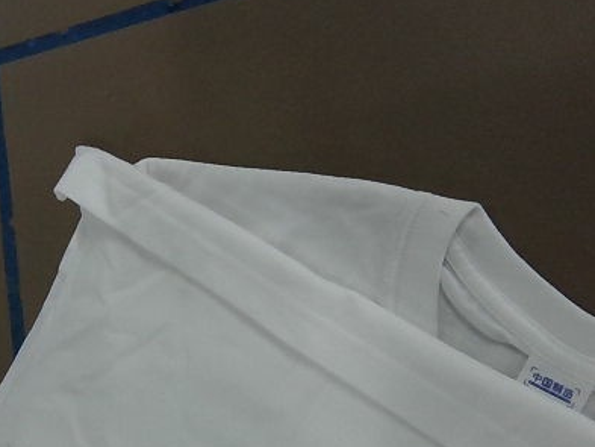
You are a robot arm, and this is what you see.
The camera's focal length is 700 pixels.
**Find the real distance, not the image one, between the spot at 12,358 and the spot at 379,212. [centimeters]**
23.1

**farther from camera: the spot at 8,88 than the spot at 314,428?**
yes

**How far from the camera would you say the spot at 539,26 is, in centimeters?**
33.5

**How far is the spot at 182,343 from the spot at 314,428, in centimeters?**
8.3

